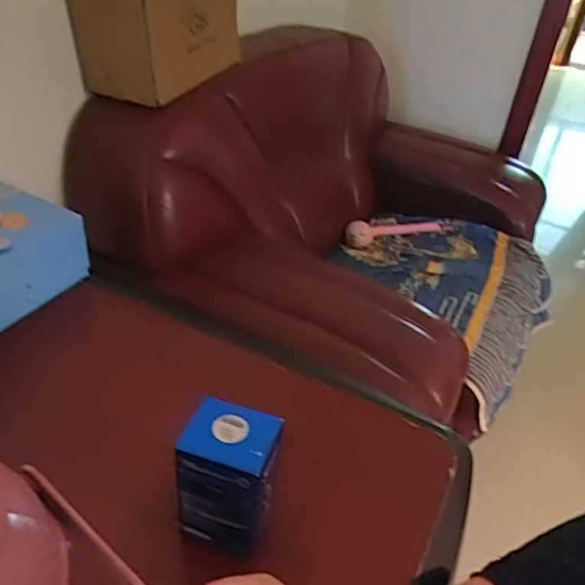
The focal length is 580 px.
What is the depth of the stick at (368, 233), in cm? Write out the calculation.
Opposite edges: (345, 229), (443, 229)
Physical size ≈ 30.7 cm
Apparent size = 443 - 345 = 98 px
Depth = focal length · physical size / apparent size = 580 · 30.7 / 98 = 181.7 cm
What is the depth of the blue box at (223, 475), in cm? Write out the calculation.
Opposite edges: (243, 406), (204, 540)
Physical size ≈ 13.6 cm
Apparent size = √((243 - 204)² + (540 - 406)²) = 140 px
Depth = focal length · physical size / apparent size = 580 · 13.6 / 140 = 56.3 cm
